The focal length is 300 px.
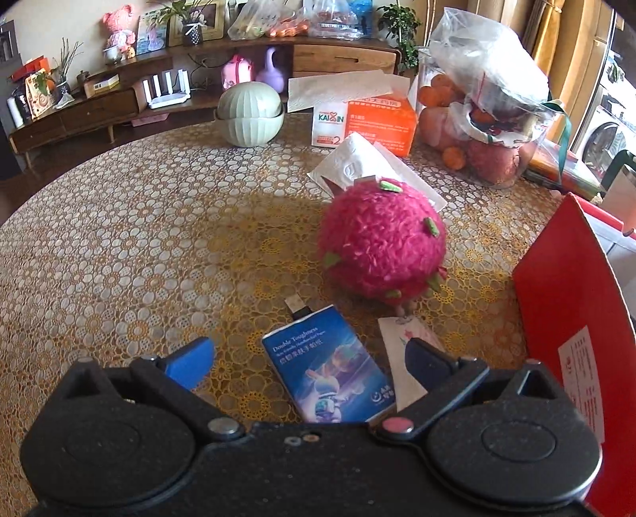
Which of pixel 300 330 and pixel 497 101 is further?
pixel 497 101

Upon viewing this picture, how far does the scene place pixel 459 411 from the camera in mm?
60

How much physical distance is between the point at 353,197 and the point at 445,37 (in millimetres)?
247

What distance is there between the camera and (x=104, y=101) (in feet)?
3.677

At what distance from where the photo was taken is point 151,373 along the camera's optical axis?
0.079m

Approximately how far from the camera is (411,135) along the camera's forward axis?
1.101ft

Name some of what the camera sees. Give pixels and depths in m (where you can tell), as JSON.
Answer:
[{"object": "lace-covered table", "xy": [119, 246]}, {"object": "blue tissue pack", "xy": [329, 367], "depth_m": 0.158}, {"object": "pink plush ball", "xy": [381, 238], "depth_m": 0.178}]

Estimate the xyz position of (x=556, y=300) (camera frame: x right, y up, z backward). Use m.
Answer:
(0.186, -0.023, -0.168)

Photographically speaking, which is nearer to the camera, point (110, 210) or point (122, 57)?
point (110, 210)

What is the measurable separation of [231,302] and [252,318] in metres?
0.023

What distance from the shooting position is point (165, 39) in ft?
3.750

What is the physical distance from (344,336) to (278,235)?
0.425ft

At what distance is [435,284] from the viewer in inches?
7.47

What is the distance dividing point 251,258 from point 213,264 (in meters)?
0.033

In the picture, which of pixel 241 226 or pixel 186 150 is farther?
pixel 186 150

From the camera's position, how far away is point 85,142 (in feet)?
4.536

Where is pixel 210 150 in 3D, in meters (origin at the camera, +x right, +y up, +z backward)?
(-0.137, 0.162, -0.363)

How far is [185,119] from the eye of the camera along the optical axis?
53.73 inches
